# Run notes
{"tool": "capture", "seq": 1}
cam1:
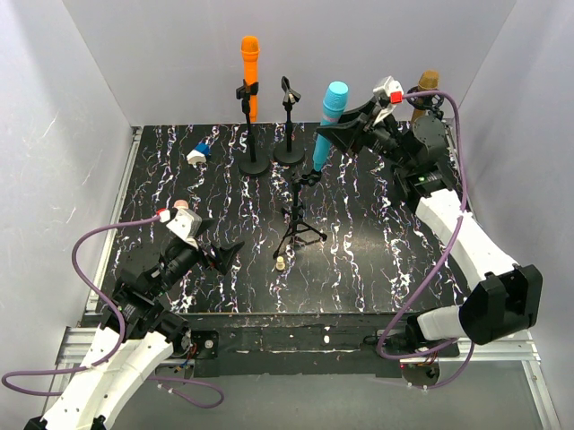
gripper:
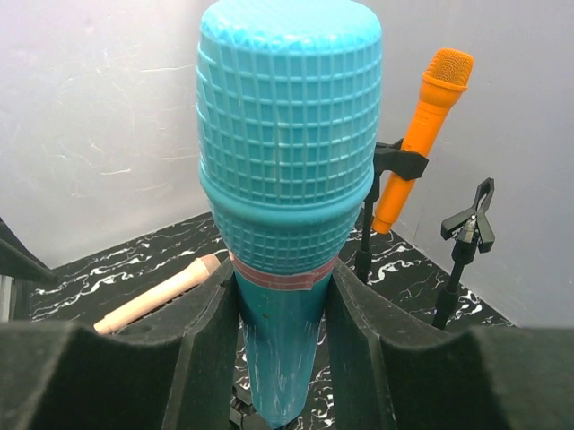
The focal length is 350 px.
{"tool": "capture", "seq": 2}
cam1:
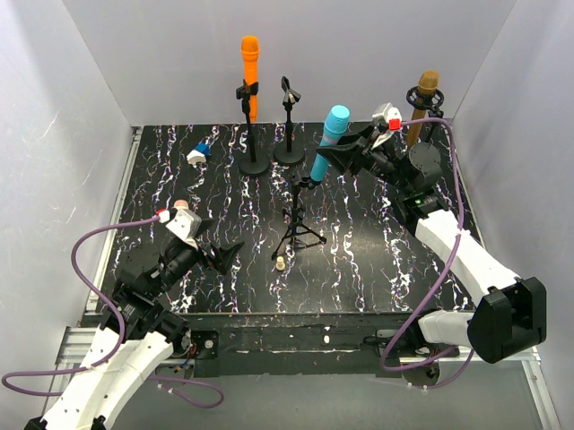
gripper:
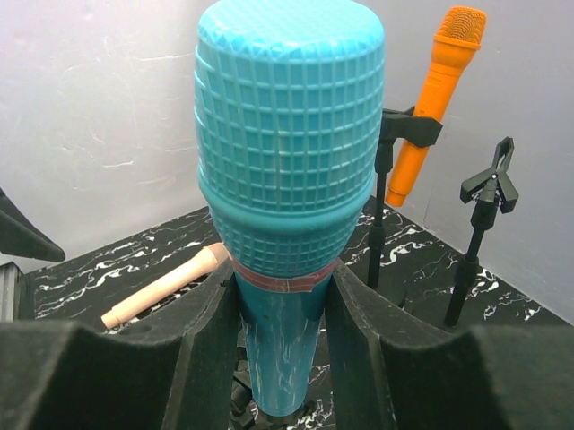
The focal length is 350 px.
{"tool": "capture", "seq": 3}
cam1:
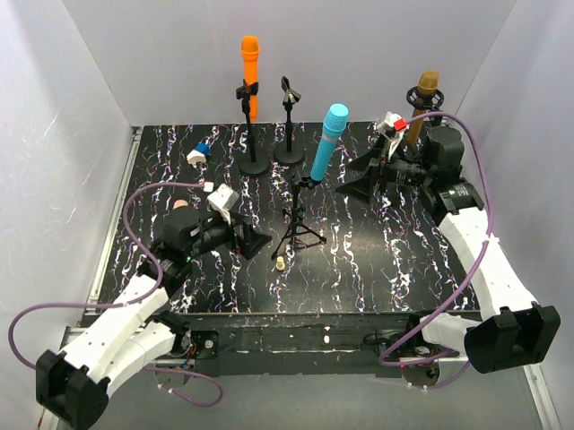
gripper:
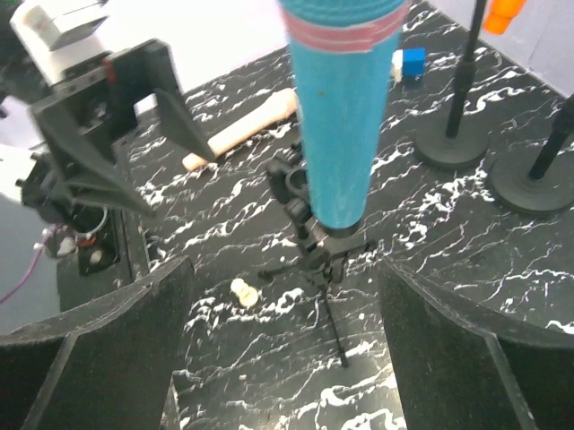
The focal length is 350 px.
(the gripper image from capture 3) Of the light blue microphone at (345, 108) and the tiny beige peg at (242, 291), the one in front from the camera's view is the light blue microphone.
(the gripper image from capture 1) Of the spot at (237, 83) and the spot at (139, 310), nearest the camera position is the spot at (237, 83).
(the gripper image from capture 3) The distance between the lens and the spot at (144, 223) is 60.1 cm.
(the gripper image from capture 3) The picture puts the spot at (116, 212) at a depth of 62.1 cm.
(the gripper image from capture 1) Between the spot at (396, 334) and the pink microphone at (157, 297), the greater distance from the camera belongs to the pink microphone at (157, 297).
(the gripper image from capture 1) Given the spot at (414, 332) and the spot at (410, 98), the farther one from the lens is the spot at (410, 98).
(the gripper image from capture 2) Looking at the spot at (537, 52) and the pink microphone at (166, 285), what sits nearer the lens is the spot at (537, 52).
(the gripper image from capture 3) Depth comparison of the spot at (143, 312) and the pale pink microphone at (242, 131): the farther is the pale pink microphone at (242, 131).
